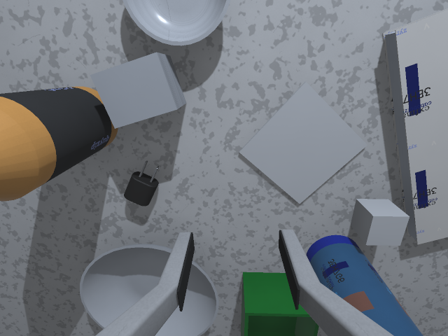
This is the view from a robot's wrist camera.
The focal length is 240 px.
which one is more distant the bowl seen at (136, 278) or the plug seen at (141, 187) The bowl
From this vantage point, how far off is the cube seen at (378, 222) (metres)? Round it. 0.24 m
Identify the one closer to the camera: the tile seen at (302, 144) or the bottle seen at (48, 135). The bottle
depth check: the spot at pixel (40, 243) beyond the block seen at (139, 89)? Yes
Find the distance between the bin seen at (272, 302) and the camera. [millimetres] 275 mm
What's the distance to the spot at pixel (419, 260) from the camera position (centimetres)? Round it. 30 cm
